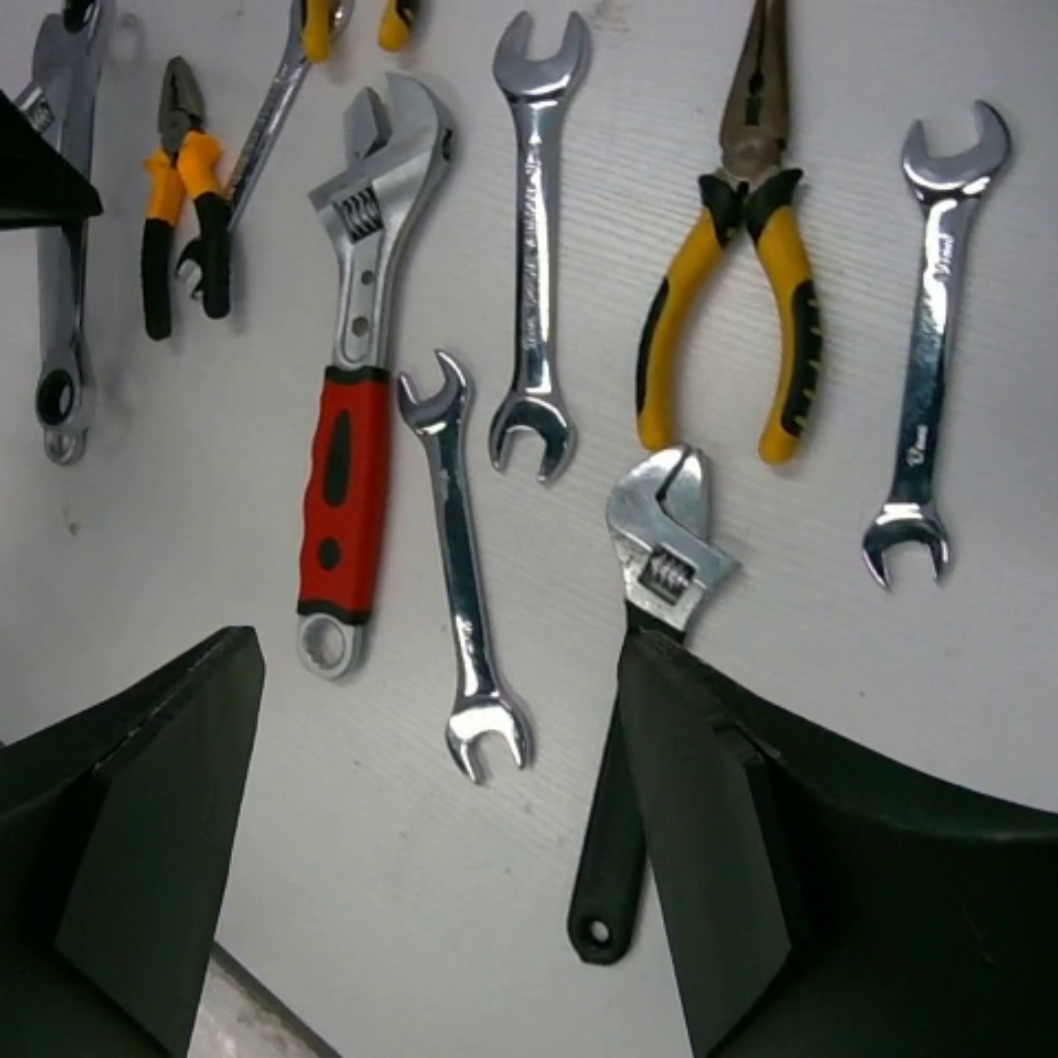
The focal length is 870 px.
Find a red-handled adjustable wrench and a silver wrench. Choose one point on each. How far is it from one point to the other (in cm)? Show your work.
Red-handled adjustable wrench: at (371, 203), depth ≈ 36.1 cm
Silver wrench: at (483, 706), depth ≈ 34.1 cm
Difference in the image plane ≈ 21.0 cm
Depth difference = 36.1 − 34.1 = 2.0 cm
Straight-line distance = √(difference in the image plane² + depth difference²) = √(21.0² + 2.0²) = 21.1 cm
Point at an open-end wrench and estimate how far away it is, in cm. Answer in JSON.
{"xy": [951, 186], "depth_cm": 26.6}
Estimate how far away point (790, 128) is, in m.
0.29
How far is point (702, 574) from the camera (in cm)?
29.4
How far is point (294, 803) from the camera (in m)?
0.39
